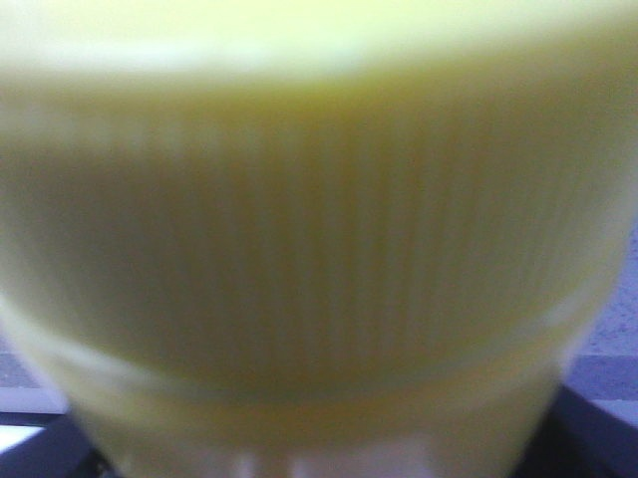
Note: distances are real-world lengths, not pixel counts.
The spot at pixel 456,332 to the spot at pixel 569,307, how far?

12.9cm

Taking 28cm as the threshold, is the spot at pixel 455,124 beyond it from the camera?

no

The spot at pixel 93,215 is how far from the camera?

15.9cm

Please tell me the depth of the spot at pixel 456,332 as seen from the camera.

17.3cm

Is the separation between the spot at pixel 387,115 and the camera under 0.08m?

no

